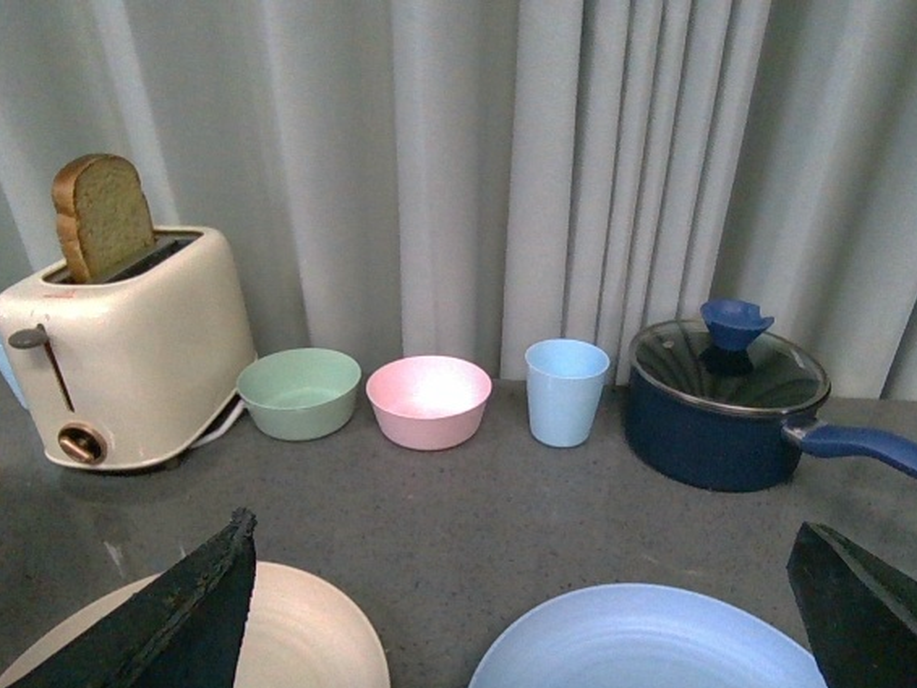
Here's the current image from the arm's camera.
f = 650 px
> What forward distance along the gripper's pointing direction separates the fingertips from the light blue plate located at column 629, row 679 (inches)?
6.8 inches.
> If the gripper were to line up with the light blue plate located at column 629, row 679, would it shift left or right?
For the light blue plate located at column 629, row 679, it's right.
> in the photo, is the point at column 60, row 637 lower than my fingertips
Yes.
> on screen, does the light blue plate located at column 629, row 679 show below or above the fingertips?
The light blue plate located at column 629, row 679 appears below the fingertips in the image.
